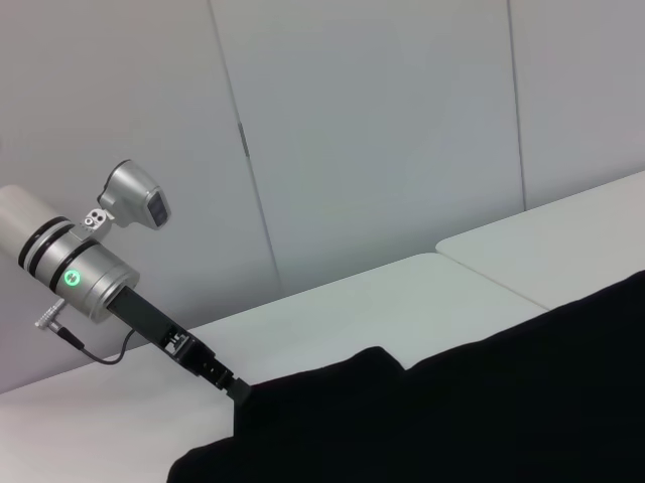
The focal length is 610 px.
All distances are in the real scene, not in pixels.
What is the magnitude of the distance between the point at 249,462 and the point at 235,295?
1.241ft

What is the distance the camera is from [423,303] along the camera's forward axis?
689 millimetres

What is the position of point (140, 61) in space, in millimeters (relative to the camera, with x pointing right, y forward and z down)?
(-219, 717, -212)

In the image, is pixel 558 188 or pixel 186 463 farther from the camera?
pixel 558 188

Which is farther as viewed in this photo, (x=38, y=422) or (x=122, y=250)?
(x=122, y=250)

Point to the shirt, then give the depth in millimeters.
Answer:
[484,401], 499 millimeters

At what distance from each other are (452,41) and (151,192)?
1.510ft

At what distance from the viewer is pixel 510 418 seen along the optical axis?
476 mm

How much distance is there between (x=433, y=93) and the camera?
82.3cm

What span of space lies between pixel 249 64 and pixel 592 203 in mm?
505

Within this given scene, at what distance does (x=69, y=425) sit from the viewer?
0.62 meters

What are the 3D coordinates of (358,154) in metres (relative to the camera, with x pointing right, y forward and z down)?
(0.041, 0.824, -0.120)

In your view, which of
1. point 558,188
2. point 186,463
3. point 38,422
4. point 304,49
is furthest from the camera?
point 558,188

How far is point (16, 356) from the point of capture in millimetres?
760

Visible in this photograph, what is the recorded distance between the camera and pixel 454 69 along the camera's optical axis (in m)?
0.82

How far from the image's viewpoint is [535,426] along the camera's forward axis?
0.46 m

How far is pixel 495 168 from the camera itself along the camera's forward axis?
2.904 feet

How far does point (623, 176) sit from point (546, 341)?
50.0 centimetres
